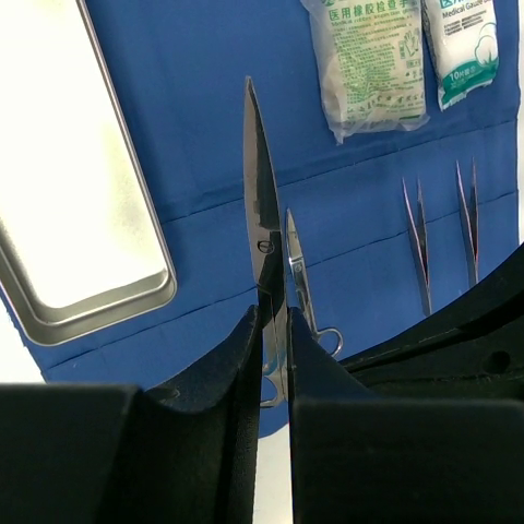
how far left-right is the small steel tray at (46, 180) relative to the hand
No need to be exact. It comes to 140 mm to the left.
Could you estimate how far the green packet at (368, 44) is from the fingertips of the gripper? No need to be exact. Approximately 207 mm.
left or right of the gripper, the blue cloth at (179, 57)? Confirmed: left.
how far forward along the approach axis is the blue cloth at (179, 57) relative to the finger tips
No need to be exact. 177 mm from the fingertips.
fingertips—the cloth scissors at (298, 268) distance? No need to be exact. Estimated at 179 mm.
